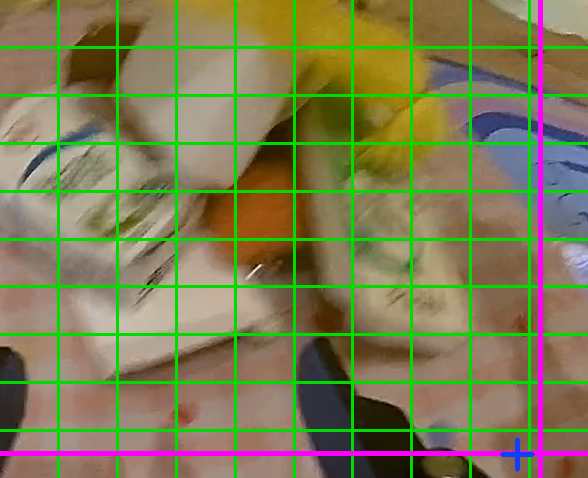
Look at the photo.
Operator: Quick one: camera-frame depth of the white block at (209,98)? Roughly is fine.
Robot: 233mm
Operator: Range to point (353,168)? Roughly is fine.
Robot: 261mm
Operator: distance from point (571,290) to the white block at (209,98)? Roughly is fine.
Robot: 250mm
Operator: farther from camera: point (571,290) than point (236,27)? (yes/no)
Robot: Yes
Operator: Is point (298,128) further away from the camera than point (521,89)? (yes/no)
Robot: No
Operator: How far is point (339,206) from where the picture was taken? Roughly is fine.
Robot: 241mm
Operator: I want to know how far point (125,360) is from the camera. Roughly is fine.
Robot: 228mm
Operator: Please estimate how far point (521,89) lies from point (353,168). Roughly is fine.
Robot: 1401mm
